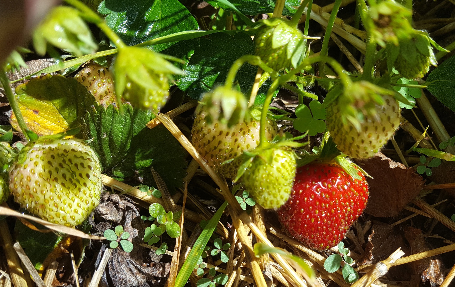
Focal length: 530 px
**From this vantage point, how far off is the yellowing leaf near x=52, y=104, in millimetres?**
around 192 mm

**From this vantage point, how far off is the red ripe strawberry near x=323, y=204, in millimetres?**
around 177 mm

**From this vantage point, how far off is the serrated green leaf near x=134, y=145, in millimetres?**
around 193 mm

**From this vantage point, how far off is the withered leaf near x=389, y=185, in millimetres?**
around 200 mm

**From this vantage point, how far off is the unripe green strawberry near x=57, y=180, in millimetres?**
around 162 mm

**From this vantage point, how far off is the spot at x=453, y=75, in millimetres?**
around 197 mm

